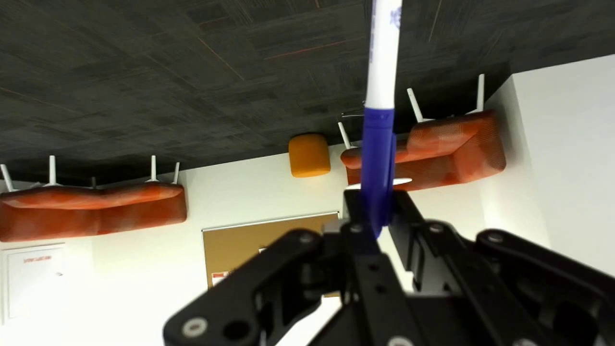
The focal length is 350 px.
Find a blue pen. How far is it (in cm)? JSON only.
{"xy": [378, 138], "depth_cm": 14.6}
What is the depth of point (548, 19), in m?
2.153
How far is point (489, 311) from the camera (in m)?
0.079
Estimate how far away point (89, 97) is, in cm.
240.1
